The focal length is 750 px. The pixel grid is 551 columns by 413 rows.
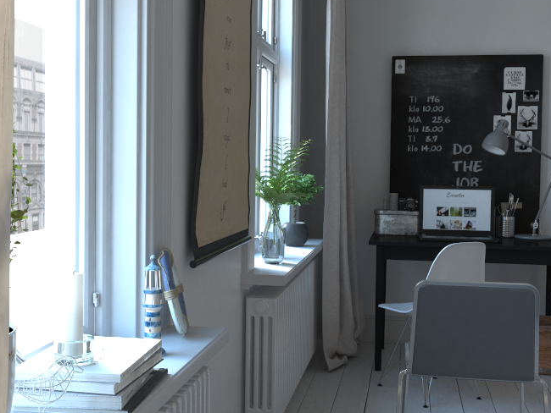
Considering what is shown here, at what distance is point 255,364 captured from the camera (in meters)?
3.08

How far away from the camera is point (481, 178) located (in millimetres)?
4861

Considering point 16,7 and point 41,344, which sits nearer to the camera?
point 16,7

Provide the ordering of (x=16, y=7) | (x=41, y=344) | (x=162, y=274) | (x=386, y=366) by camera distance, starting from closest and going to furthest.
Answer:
(x=16, y=7)
(x=41, y=344)
(x=162, y=274)
(x=386, y=366)

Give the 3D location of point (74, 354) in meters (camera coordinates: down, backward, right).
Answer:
(0.27, -1.37, -0.37)

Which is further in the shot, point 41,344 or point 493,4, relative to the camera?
point 493,4

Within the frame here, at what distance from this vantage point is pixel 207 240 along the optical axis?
2.40 metres

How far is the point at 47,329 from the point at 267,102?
2677 millimetres

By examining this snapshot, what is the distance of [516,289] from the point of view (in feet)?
8.50

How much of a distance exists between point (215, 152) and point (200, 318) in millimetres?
544

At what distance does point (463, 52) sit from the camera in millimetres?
4893

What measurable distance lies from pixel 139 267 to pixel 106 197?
0.20 meters

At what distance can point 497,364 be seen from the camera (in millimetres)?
2685

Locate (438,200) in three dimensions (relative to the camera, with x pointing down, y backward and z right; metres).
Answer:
(-0.04, -4.60, 1.00)

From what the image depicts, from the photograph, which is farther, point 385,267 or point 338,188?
point 385,267

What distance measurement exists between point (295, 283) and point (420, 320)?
0.97 meters

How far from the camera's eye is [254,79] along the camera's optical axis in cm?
312

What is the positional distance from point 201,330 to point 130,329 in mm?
210

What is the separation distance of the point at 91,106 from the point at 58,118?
128 mm

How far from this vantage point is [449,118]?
4.88m

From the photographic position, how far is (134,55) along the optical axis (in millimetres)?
1846

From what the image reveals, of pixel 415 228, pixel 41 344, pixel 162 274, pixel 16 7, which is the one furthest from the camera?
pixel 415 228

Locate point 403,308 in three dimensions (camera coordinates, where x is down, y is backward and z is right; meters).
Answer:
(0.54, -4.02, 0.68)
